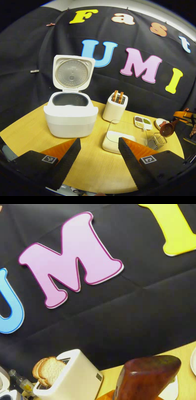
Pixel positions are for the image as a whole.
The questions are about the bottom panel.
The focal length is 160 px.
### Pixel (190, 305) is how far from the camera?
It's 51.5 cm away.

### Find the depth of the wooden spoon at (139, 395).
That's 6.7 cm.

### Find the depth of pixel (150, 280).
It's 52.3 cm away.

